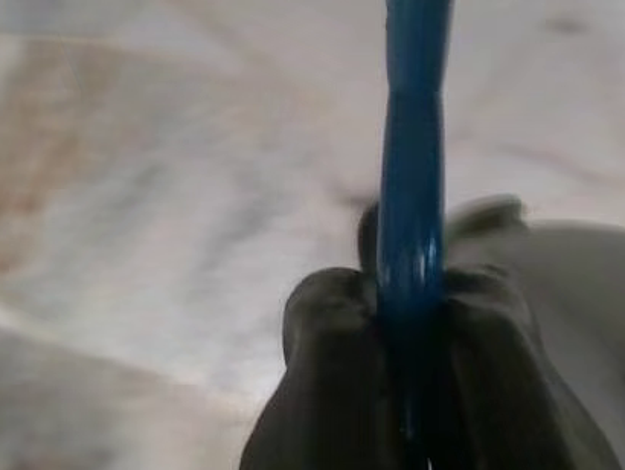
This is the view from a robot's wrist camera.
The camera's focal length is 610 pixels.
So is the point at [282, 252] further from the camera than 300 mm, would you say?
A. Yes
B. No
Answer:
A
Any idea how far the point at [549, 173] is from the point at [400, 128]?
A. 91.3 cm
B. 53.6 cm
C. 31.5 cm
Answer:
B
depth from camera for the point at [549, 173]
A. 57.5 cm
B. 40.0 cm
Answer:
A
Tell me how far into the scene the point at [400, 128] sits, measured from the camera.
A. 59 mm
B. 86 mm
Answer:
B
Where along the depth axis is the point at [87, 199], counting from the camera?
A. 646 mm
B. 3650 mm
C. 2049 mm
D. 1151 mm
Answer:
A
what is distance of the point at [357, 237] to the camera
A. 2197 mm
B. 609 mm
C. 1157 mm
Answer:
B
